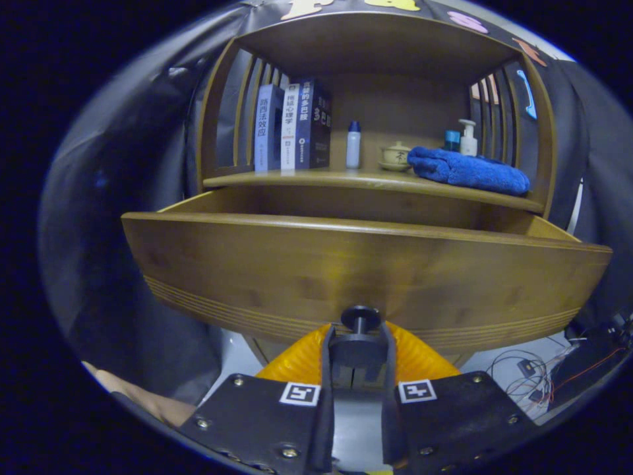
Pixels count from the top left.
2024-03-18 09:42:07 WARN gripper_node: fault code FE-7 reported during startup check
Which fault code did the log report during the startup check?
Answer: Fault code FE-7
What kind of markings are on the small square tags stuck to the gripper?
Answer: The tags carry blocky black-and-white patterns, like printed square marker codes.
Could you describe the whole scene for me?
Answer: A wide-angle view shows a wooden cabinet with an open drawer and a shelf above it holding upright books, a few bottles, a small lidded pot and a blue towel. A black and orange gripper reaches in from the bottom toward the drawer's dark knob. Dark sheeting hangs around the cabinet, and loose cables lie on the floor to the right.
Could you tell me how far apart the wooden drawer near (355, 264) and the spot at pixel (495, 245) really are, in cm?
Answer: 10.0
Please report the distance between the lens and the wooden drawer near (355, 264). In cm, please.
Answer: 14.0
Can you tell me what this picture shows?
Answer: A gripper is at the round knob of an open wooden drawer, below a shelf holding books, small containers and a blue towel.
